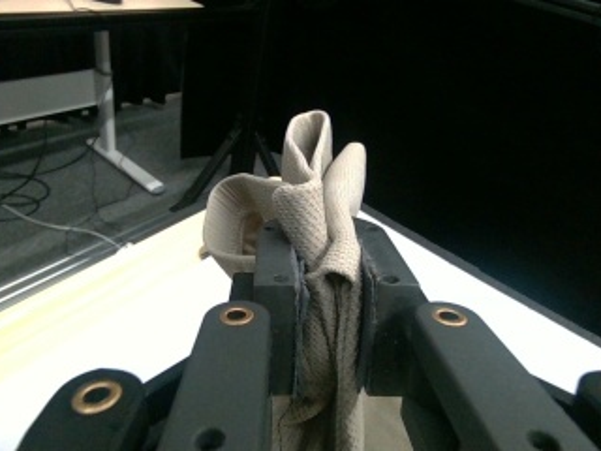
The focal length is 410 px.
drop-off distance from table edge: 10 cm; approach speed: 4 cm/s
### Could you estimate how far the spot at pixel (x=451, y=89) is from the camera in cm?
Estimated at 117.7 cm.

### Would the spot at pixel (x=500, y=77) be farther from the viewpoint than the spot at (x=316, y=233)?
Yes.

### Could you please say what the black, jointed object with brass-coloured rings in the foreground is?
It is a robotic gripper.

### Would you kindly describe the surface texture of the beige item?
It has a woven, slightly bumpy texture.

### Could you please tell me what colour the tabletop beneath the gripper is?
White.

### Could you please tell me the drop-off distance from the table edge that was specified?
The specified drop-off distance from the table edge is 10 cm.

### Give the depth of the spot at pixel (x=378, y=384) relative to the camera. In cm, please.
Roughly 8.3 cm from the viewpoint.

